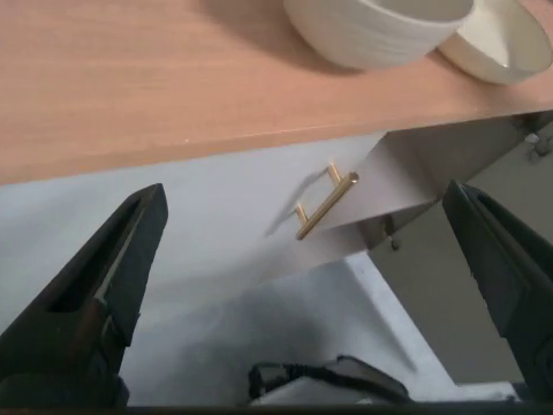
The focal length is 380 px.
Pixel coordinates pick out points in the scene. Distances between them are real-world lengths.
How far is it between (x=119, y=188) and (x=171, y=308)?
510 mm

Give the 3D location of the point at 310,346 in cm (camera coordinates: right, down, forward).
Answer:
(8.9, 36.7, 98.5)

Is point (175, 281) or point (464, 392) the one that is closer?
point (175, 281)

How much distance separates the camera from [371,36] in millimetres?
241

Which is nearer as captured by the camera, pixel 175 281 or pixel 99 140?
pixel 99 140

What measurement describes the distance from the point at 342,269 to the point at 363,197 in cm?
40.7

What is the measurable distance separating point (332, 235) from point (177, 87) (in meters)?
0.82

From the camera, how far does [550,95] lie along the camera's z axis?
1.331ft

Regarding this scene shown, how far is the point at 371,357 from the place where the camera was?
1.03 metres

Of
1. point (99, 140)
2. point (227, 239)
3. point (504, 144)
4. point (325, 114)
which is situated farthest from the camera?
point (504, 144)

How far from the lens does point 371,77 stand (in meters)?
0.31

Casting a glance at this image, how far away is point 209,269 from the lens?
53.7 centimetres

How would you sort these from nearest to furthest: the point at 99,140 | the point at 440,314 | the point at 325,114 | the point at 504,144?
the point at 99,140 → the point at 325,114 → the point at 504,144 → the point at 440,314

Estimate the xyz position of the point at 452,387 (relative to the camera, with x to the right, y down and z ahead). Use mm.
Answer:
(519, 533, 1088)

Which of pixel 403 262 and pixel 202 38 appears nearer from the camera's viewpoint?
pixel 202 38

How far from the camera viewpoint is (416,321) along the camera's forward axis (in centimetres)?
96.2

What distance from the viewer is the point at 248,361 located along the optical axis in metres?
0.92

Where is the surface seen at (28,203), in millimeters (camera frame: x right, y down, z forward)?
(-146, -2, 219)

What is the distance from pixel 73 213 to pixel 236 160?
0.12 meters

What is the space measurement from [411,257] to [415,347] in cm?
36.1

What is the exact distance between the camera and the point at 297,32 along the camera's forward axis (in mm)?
310

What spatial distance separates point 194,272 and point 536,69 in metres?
0.46

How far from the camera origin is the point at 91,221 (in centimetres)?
27.1
